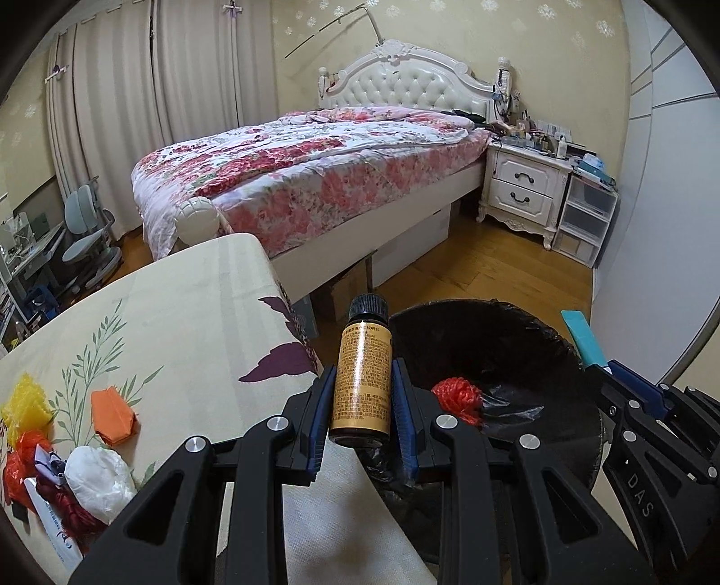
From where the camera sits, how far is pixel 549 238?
1390mm

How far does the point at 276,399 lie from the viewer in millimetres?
154

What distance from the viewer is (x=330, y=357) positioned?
37.86 inches

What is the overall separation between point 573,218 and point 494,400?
1.58 metres

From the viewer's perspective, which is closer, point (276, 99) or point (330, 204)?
point (330, 204)

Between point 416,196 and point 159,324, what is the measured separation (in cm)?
104.0

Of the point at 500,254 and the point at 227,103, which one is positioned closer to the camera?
the point at 500,254

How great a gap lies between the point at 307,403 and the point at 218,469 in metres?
0.04

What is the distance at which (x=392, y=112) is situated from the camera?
1403 mm

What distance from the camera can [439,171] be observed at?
1.08m

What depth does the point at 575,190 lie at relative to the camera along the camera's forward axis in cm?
115.5

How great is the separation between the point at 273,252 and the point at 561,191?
1555 millimetres

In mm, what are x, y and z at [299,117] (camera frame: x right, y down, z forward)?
(-487, -1438, 1757)

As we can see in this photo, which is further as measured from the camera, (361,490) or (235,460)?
(361,490)

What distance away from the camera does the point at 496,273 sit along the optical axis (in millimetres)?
1271

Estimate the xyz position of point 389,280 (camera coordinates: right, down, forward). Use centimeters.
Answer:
(12.6, -10.0, 125.4)

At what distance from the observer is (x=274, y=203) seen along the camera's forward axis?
0.59 meters

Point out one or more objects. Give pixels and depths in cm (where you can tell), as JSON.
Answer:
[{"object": "table", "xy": [190, 288], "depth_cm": 23.7}, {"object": "yellow net", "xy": [24, 402]}, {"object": "white crumpled wad", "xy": [100, 482]}, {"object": "orange folded paper", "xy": [114, 416]}, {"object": "red net ball", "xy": [456, 398]}, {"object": "small brown bottle", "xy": [362, 378], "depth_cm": 10.3}]
